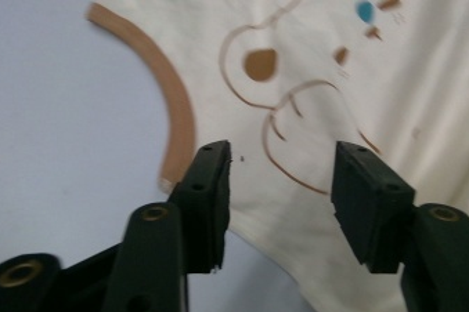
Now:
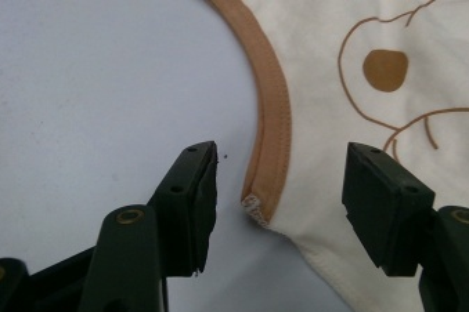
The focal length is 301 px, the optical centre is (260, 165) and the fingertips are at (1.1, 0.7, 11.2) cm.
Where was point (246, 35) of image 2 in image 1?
[151, 59]
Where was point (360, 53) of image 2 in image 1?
[238, 55]
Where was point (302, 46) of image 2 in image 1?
[193, 59]
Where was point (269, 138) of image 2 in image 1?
[177, 136]
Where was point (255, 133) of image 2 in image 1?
[171, 136]
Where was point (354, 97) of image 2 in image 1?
[238, 90]
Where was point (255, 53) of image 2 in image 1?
[160, 72]
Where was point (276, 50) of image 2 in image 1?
[175, 66]
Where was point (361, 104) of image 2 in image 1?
[245, 94]
